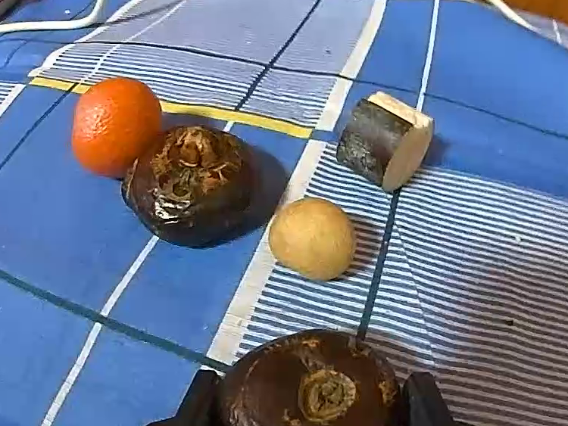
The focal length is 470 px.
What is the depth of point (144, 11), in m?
0.270
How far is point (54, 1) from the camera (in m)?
0.296
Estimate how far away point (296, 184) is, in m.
0.173
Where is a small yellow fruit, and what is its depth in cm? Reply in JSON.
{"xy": [312, 237], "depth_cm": 13.4}
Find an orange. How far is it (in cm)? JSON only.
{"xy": [118, 114], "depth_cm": 15.1}
